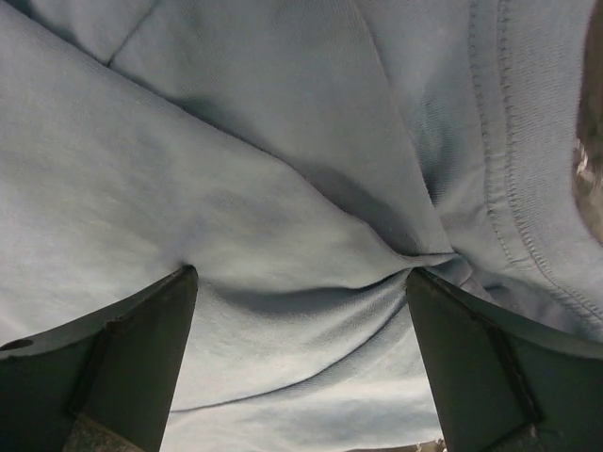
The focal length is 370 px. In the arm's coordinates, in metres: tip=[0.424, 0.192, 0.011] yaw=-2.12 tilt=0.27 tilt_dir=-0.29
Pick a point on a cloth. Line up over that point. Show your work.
Cloth: pixel (308, 151)
Where the gripper would land: (300, 278)
Error right in the picture ≈ 0.003 m
Error up in the picture ≈ 0.054 m
Picture right, in the arm's axes = (cos(yaw), sin(yaw)) = (cos(-2.12), sin(-2.12)) = (-0.522, -0.853)
Picture up, in the arm's axes = (-sin(yaw), cos(yaw)) = (0.853, -0.522)
Move = error right × picture right + error up × picture up = 0.003 × (-0.522, -0.853) + 0.054 × (0.853, -0.522) = (0.044, -0.031) m
New position = tip + move = (0.424, 0.192) + (0.044, -0.031) = (0.468, 0.161) m
Distance to move = √(0.044² + (-0.031)²) = 0.054 m
Lined up to begin with (within 0.02 m)? 0.054 ≥ 0.02, so no
